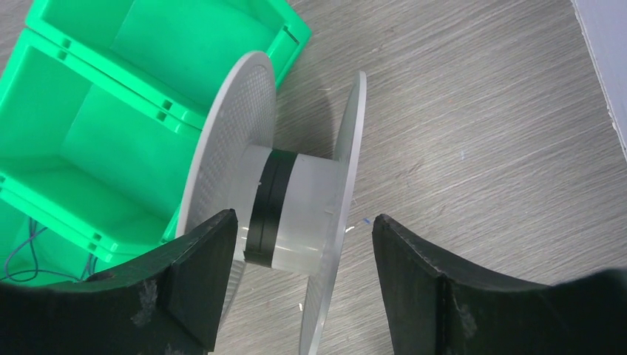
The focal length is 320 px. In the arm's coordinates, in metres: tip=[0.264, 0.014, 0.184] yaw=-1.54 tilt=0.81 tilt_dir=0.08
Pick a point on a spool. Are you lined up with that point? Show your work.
Spool: pixel (286, 188)
Spot straight below the gripper: (308, 207)
Error right in the image ≈ -0.014 m
Error up in the image ≈ 0.010 m
Image right, in the arm's axes = (cos(yaw), sin(yaw)) = (cos(-1.54), sin(-1.54)) = (0.031, -1.000)
Image up, in the arm's axes = (-sin(yaw), cos(yaw)) = (1.000, 0.031)
Move = error right * image right + error up * image up = -0.014 * (0.031, -1.000) + 0.010 * (1.000, 0.031) = (0.010, 0.014) m
Target = tip + move = (0.264, 0.014) + (0.010, 0.014) = (0.274, 0.028) m
Length of the move = sqrt(0.010^2 + 0.014^2) = 0.017 m
Lined up (within 0.02 m)? 0.017 < 0.02, so yes
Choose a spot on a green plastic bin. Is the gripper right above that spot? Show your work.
Green plastic bin: pixel (97, 151)
Spot straight below the gripper: (308, 207)
Error right in the image ≈ -0.225 m
Error up in the image ≈ 0.038 m
Image right, in the arm's axes = (cos(yaw), sin(yaw)) = (cos(-1.54), sin(-1.54)) = (0.031, -1.000)
Image up, in the arm's axes = (-sin(yaw), cos(yaw)) = (1.000, 0.031)
Move = error right * image right + error up * image up = -0.225 * (0.031, -1.000) + 0.038 * (1.000, 0.031) = (0.031, 0.226) m
Target = tip + move = (0.264, 0.014) + (0.031, 0.226) = (0.295, 0.240) m
Length of the move = sqrt(0.031^2 + 0.226^2) = 0.228 m
Lined up (within 0.02 m)? 0.228 >= 0.02, so no
